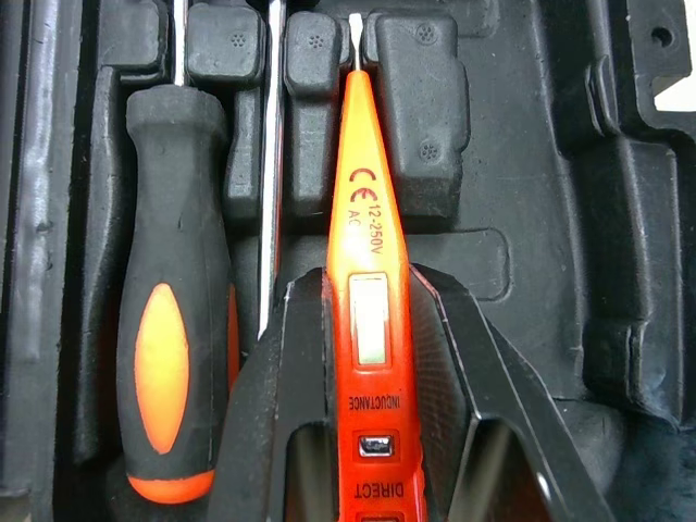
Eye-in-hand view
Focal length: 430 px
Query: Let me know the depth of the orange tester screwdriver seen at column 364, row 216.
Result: about 95 mm
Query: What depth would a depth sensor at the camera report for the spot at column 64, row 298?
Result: about 86 mm
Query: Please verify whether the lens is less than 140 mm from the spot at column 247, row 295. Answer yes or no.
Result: yes
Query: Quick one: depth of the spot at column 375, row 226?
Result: about 95 mm
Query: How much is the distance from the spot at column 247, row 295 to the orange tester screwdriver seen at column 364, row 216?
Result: about 33 mm
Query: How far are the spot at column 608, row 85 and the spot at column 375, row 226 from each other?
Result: about 66 mm
